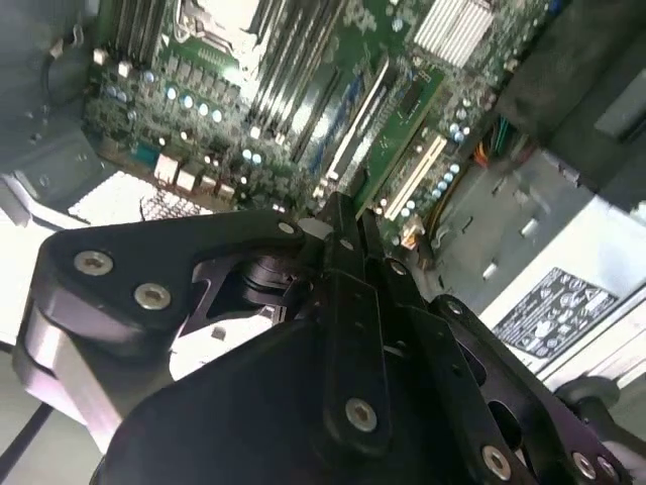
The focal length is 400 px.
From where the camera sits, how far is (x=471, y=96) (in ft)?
1.065

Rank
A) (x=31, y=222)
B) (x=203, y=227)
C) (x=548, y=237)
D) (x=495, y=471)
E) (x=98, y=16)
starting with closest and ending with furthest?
(x=495, y=471), (x=203, y=227), (x=548, y=237), (x=31, y=222), (x=98, y=16)

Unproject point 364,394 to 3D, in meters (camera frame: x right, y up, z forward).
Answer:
(0.008, -0.027, 0.070)

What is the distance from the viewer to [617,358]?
1.596 feet

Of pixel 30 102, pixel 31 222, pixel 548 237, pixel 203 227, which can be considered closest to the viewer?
pixel 203 227

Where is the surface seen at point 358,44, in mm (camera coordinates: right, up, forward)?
(29, 152, 311)

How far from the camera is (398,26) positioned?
11.86 inches

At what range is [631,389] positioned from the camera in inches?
21.33

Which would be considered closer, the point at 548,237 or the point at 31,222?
the point at 548,237

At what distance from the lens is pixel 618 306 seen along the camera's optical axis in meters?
0.243

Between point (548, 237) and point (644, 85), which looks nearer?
point (644, 85)

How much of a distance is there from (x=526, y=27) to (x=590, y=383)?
17.55 inches

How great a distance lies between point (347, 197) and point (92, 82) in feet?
0.968

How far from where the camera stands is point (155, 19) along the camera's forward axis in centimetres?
30.9

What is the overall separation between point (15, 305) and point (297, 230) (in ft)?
1.842

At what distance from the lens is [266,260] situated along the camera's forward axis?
111mm

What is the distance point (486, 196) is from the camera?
0.313 metres

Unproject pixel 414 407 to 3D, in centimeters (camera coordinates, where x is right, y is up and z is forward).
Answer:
(1.9, -3.4, 8.1)

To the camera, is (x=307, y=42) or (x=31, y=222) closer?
(x=31, y=222)

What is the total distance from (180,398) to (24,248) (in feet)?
1.693

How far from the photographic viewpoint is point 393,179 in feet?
1.193

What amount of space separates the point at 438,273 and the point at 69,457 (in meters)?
1.767

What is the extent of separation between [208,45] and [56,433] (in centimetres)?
169.1
